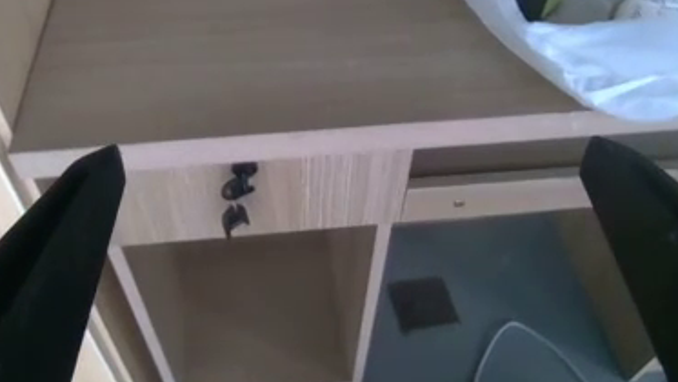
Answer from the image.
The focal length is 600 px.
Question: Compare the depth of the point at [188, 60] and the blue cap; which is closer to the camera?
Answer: I can't answer that: there isn't a blue cap in the photo.

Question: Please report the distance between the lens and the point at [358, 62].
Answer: 515 mm

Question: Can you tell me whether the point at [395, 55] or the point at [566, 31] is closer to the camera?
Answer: the point at [566, 31]

